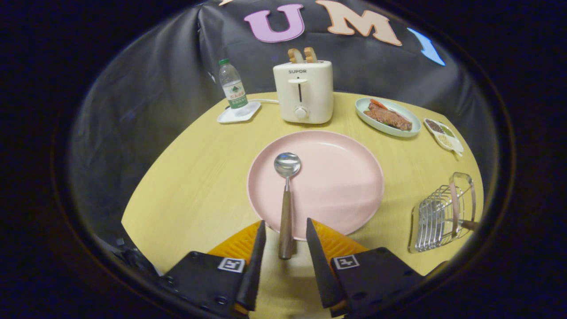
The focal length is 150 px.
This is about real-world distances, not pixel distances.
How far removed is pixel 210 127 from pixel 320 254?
485mm

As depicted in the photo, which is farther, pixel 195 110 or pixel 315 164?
pixel 195 110

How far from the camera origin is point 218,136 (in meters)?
0.370

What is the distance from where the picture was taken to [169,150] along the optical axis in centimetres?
36.6

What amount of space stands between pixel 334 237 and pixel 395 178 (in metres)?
0.193

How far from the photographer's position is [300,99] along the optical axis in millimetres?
281

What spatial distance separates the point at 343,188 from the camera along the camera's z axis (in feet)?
0.686

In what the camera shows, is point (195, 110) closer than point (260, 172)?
No

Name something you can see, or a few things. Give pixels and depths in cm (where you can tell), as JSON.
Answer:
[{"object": "pale wooden table", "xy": [194, 185], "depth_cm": 25.1}, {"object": "small condiment tray", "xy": [443, 134]}, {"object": "pink plate", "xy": [337, 185], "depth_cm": 21.4}, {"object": "water bottle", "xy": [232, 86]}, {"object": "toaster", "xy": [304, 91], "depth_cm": 26.4}, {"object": "spoon", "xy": [286, 199], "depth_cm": 18.0}]

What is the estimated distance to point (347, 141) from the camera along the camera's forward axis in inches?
10.03

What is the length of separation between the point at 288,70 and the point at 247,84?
0.517m

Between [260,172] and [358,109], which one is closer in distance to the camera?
[260,172]

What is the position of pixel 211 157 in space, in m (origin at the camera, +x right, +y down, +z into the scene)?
(-0.176, -0.022, 0.308)

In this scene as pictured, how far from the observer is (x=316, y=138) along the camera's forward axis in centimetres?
28.3

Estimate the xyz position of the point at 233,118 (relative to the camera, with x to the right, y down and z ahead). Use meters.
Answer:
(-0.178, -0.180, 0.434)

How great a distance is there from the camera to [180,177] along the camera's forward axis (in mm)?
274

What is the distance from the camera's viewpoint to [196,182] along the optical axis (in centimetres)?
25.7

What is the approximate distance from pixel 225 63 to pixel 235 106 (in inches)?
6.61
